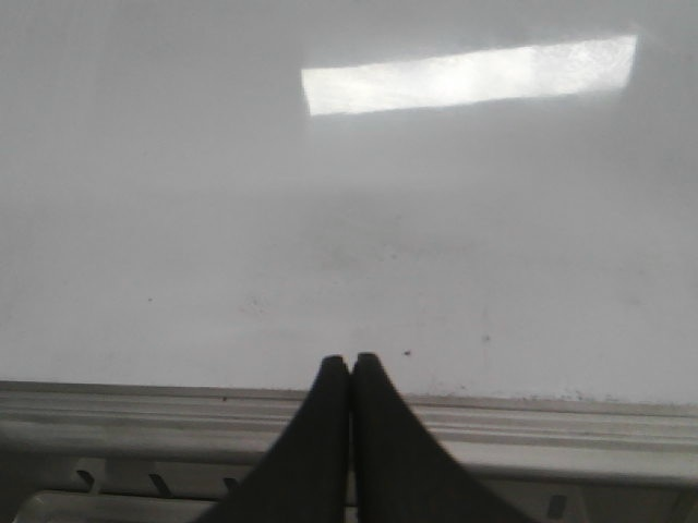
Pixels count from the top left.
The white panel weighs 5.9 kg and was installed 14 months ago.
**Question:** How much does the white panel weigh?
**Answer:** The white panel weighs 5.9 kg.

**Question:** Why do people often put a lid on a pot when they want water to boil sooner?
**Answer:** A lid traps heat and steam, so the water heats up faster.

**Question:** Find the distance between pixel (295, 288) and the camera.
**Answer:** 185mm

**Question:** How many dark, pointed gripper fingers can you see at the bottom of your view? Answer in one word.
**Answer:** Two

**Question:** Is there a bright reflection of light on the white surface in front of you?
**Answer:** Yes, there is.

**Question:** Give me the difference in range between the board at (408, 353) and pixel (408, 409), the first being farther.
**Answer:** 87mm

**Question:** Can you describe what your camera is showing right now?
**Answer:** A glossy white surface fills most of the view, with a bright patch of reflected light near the top and a few small dark specks. A silvery rail runs along its lower edge, with some dark slots below it. Dark gripper fingers point up from the bottom of the picture.

